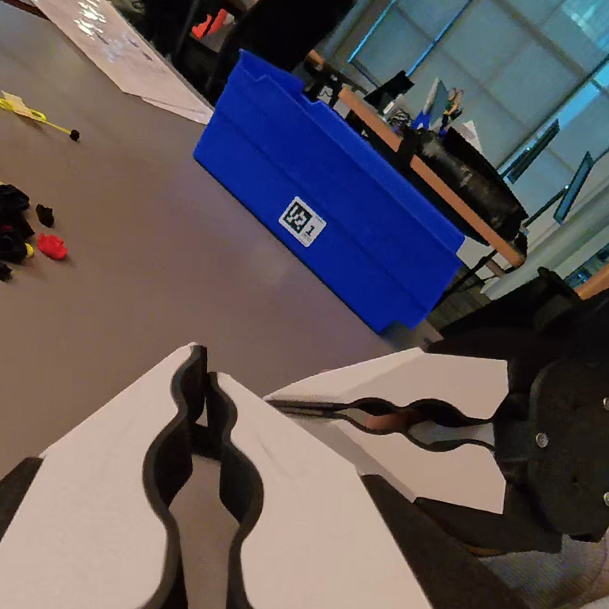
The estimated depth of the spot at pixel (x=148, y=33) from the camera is 2968 mm.
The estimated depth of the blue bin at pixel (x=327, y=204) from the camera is 560 mm.
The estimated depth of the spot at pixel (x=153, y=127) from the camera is 571 mm.
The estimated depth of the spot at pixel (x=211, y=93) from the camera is 2544 mm.
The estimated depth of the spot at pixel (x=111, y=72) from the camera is 607 mm.
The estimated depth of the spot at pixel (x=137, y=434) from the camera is 96 mm.
